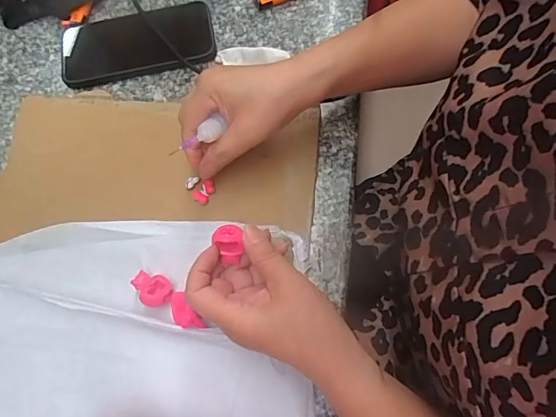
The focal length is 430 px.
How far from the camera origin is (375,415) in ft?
0.920

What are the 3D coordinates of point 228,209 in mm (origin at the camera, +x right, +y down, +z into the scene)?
(-44, 1, 378)

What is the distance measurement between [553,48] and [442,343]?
17.3 cm

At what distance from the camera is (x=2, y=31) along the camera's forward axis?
48.7 centimetres

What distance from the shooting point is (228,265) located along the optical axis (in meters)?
0.324

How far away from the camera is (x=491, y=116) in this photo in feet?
0.752

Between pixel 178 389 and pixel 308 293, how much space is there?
0.126 meters

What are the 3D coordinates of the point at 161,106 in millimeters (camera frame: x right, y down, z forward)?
(-119, -104, 429)

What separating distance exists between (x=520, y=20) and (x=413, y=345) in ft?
0.957

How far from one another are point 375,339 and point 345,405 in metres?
0.186

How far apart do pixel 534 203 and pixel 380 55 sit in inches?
7.31

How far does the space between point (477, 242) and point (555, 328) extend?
2.39 inches

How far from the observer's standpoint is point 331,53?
34.0 cm

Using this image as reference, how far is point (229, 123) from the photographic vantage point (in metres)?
0.325

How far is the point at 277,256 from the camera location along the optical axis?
0.297 meters

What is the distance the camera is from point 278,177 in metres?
0.391

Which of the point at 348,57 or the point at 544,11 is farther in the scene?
the point at 348,57

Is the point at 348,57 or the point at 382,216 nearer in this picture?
the point at 348,57

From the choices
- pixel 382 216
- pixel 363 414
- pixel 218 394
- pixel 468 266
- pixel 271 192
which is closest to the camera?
pixel 468 266

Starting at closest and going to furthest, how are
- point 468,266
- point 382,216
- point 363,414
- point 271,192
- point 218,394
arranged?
1. point 468,266
2. point 363,414
3. point 218,394
4. point 271,192
5. point 382,216

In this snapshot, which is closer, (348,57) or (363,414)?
(363,414)

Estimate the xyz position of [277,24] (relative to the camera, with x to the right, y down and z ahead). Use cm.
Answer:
(-0.1, -20.1, 46.2)

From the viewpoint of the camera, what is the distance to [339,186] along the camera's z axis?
1.273 ft
